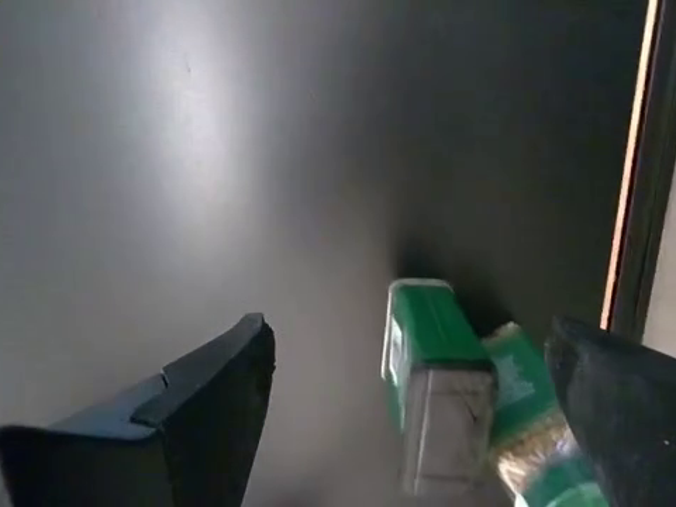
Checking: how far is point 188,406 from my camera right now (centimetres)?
6.5 centimetres or so.
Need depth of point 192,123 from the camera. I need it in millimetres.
It's 213 millimetres away.
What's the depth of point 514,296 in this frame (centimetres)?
About 24.1 centimetres.
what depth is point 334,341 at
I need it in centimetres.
Close to 25.0 centimetres.
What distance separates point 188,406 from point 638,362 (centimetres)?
7.3 centimetres or so.
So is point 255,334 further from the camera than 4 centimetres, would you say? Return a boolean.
True
